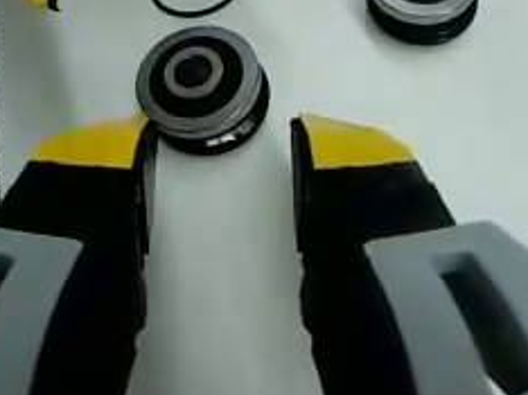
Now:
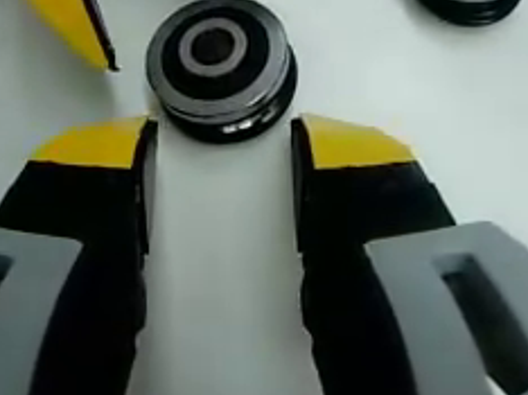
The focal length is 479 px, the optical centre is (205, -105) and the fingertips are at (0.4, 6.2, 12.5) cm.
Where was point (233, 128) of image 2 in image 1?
[215, 141]
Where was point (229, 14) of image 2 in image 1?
[206, 43]
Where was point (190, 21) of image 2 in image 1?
[173, 49]
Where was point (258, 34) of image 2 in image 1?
[233, 60]
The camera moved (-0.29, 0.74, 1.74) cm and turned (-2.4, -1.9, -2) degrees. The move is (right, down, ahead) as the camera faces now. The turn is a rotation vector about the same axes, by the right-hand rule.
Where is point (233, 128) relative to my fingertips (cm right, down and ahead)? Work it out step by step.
In image 1: (215, 141)
Lens distortion: too large to triangulate
Depth by eye ≈ 11.8 cm
Right of the camera ≈ 0.7 cm
Down from the camera ≈ 6.3 cm
Offset = (right, down, depth) - fingertips = (0.7, 6.3, 11.8) - (0.4, 6.2, 12.5) = (0.3, 0.1, -0.7) cm
Would the fingertips close on that exact spot? yes
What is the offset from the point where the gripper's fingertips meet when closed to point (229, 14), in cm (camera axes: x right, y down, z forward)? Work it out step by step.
In image 1: (206, 43)
Lens distortion: small
With the camera's turn undone = (206, 43) rotated by (2.4, 1.9, 2) degrees = (217, 22)
Parallax in x = 217 - 229 = -12 px
Pixels from centre = 217 - 205 = 12 px
Depth = (focal length × move right - pixels from centre × move ahead) / parallax = (479 × (-0.29) - 12 × 1.74) / (-12) = (-138.91 - 20.88) / (-12) = -159.79 / (-12) = 13.3 cm
Right of the camera = (x - centre x) × depth / focal length = (229 - 205) × 13.3 / 479 = 0.7 cm
Down from the camera = (y - centre y) × depth / focal length = (14 - (-105)) × 13.3 / 479 = 3.3 cm
Offset = (right, down, depth) - fingertips = (0.7, 3.3, 13.3) - (0.4, 6.2, 12.5) = (0.3, -2.9, 0.8) cm
Would the fingertips close on that exact spot? no
